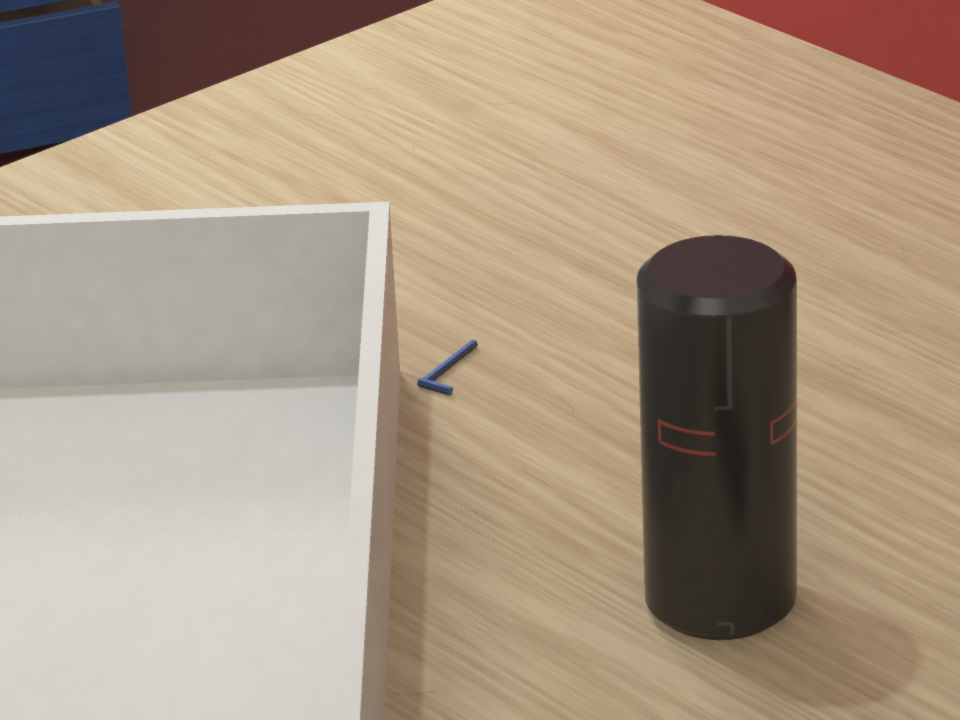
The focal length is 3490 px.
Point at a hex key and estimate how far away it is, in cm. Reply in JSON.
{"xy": [443, 368], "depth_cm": 137.2}
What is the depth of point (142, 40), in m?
3.29
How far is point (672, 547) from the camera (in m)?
1.19
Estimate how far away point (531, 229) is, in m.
1.48
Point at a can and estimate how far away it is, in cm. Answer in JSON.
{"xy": [718, 435], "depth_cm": 115.8}
